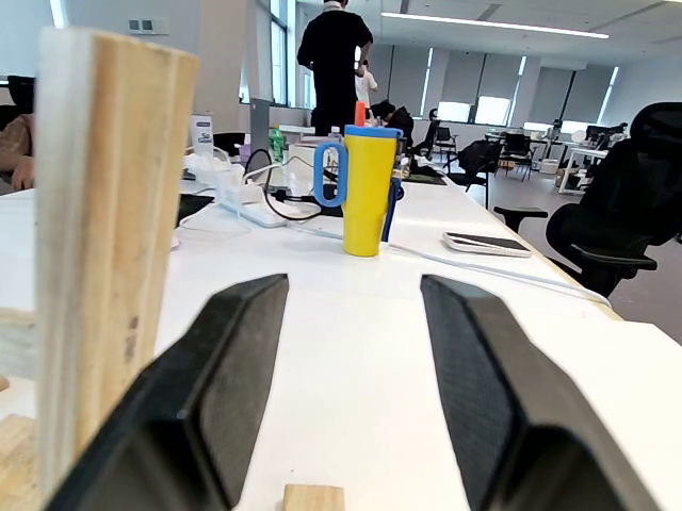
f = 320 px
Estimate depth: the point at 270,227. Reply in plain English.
22.5 inches or so.
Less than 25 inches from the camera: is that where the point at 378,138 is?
yes
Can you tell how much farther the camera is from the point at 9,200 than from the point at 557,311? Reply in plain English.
The point at 9,200 sits 7.1 inches further back.
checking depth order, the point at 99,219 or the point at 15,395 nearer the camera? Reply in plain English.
The closer one is the point at 99,219.
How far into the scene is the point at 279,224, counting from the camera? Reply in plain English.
Roughly 22.8 inches from the viewpoint.
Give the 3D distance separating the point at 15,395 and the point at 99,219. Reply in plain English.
~9.8 inches
